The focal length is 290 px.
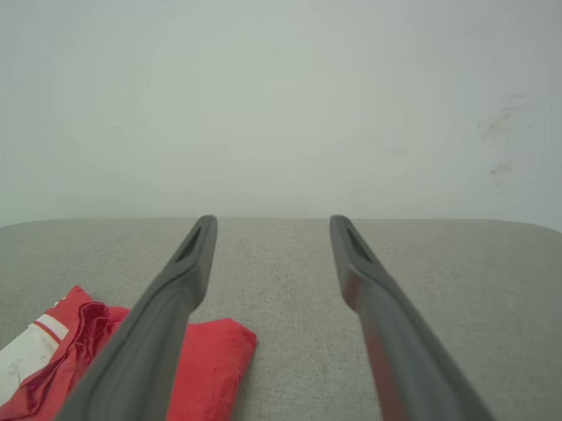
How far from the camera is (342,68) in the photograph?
0.565 m

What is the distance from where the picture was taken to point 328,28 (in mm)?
540

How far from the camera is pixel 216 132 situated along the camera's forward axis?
25.73 inches

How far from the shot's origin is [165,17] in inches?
22.52

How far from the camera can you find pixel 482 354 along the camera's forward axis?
23.7 cm

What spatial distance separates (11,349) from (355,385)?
0.300m

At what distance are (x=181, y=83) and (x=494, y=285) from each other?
2.166 feet

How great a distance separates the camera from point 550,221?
0.621m

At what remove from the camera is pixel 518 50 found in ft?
1.664

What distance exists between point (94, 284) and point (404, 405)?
15.70 inches

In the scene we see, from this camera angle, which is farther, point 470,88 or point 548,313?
point 470,88

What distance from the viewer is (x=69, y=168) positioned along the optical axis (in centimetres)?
75.9

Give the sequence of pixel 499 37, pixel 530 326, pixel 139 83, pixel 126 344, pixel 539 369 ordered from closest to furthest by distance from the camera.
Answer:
pixel 126 344, pixel 539 369, pixel 530 326, pixel 499 37, pixel 139 83

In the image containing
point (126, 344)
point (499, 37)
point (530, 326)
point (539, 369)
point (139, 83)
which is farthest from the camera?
point (139, 83)

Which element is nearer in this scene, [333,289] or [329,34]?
[333,289]

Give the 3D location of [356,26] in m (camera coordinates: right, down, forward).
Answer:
(0.141, -0.347, 0.532)

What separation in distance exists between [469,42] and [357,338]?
565 millimetres

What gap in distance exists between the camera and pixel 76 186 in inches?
30.68

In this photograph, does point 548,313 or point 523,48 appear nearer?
point 548,313

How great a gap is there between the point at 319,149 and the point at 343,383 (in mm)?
496

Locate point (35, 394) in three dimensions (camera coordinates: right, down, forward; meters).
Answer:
(-0.166, 0.125, 0.178)

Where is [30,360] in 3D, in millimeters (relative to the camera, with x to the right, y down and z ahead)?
(-215, 130, 229)

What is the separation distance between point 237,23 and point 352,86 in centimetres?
26.3
